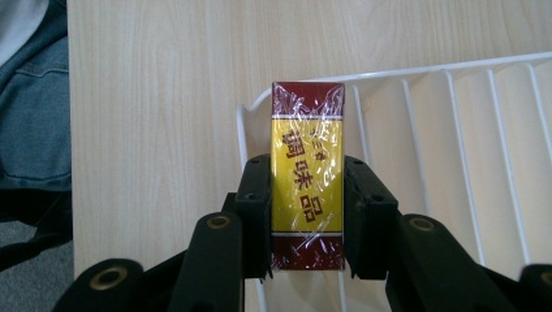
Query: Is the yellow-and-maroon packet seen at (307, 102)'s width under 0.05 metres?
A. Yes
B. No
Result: A. Yes
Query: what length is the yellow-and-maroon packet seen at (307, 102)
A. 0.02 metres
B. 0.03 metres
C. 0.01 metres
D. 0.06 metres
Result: D. 0.06 metres
